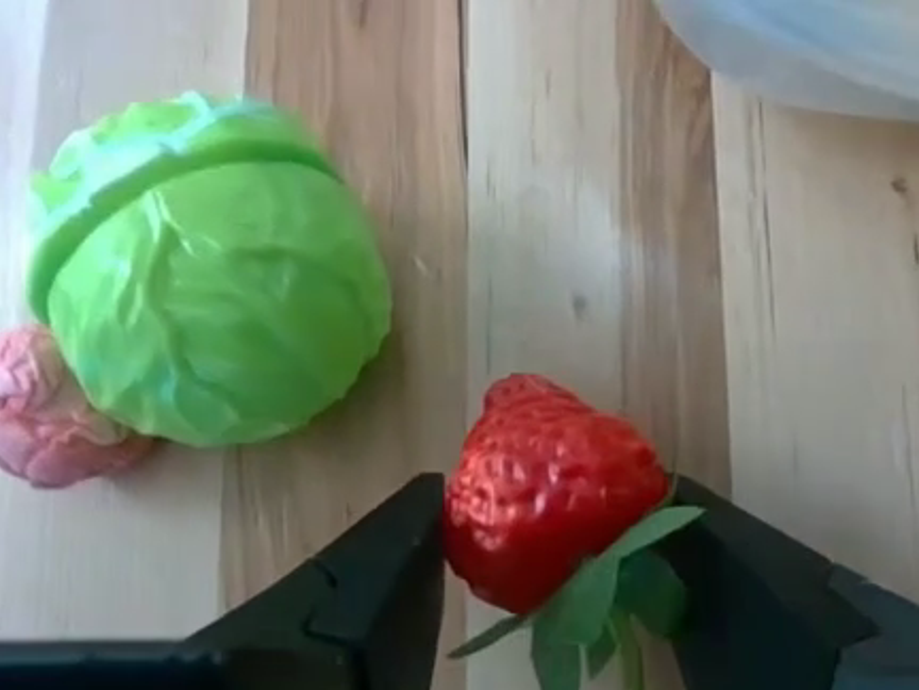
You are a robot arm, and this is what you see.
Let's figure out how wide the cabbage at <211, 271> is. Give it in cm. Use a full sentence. The width across the cabbage at <211, 271> works out to 4.3 cm.
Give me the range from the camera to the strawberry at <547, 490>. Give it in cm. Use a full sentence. The camera sees the strawberry at <547, 490> at a depth of 8.5 cm.
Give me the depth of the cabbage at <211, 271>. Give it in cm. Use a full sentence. The cabbage at <211, 271> appears at a camera distance of 8.3 cm.
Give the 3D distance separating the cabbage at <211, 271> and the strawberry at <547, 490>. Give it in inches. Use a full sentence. The 3D distance between the cabbage at <211, 271> and the strawberry at <547, 490> comes to 1.9 in.
